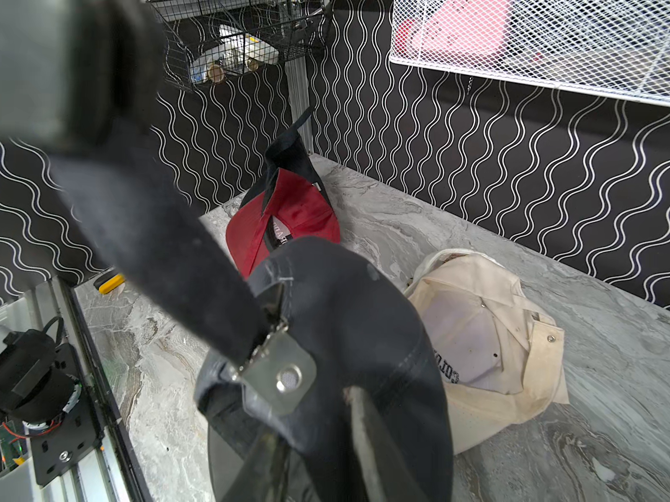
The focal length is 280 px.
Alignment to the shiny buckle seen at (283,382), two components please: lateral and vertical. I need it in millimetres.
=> 11 to the left, 25 up
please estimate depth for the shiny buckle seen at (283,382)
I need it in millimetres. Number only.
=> 74
